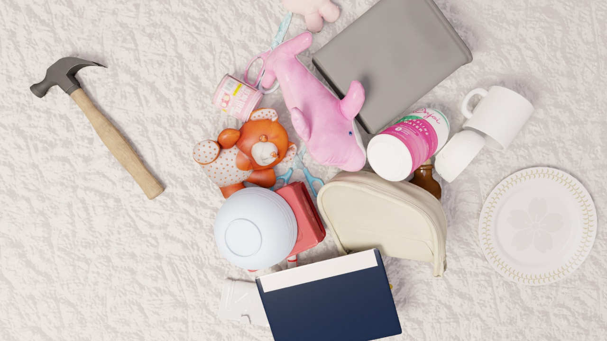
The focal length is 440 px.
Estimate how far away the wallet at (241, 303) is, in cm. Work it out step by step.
Opposite edges: (218, 313), (266, 313)
True size ~ 9.4 cm
Size in the image = 266 - 218 = 48 px
Depth = focal length * true size / size in the image = 440 * 9.4 / 48 = 86.2 cm
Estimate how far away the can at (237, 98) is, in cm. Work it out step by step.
Opposite edges: (218, 85), (257, 108)
True size ~ 8.5 cm
Size in the image = sqrt((257 - 218)**2 + (108 - 85)**2) = 45 px
Depth = focal length * true size / size in the image = 440 * 8.5 / 45 = 83.1 cm
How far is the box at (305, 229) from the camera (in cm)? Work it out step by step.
Opposite edges: (283, 186), (297, 266)
True size ~ 15.3 cm
Size in the image = sqrt((297 - 283)**2 + (266 - 186)**2) = 81 px
Depth = focal length * true size / size in the image = 440 * 15.3 / 81 = 83.1 cm
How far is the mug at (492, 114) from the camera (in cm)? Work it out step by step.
Opposite edges: (467, 93), (520, 131)
True size ~ 12.1 cm
Size in the image = sqrt((520 - 467)**2 + (131 - 93)**2) = 65 px
Depth = focal length * true size / size in the image = 440 * 12.1 / 65 = 81.9 cm
